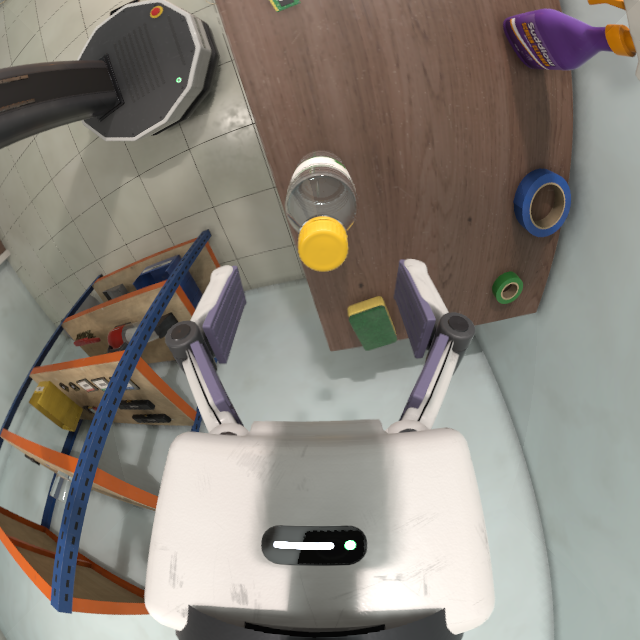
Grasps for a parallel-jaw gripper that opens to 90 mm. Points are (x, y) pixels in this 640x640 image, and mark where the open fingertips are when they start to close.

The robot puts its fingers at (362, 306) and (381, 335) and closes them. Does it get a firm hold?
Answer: No

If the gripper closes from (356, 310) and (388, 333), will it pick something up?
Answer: No

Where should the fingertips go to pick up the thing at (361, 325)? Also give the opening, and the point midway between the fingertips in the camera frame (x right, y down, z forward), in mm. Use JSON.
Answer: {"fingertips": [[350, 328], [394, 314]], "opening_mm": 85, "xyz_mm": [95, 3, 494]}

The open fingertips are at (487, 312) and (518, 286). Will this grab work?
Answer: No

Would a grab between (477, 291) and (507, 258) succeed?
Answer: No

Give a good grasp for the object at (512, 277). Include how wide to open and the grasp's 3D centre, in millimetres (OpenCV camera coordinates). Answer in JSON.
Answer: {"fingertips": [[490, 299], [522, 272]], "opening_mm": 82, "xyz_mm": [352, -64, 436]}

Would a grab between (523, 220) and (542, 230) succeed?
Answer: No

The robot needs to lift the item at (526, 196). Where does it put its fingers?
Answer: [[523, 234], [534, 214]]

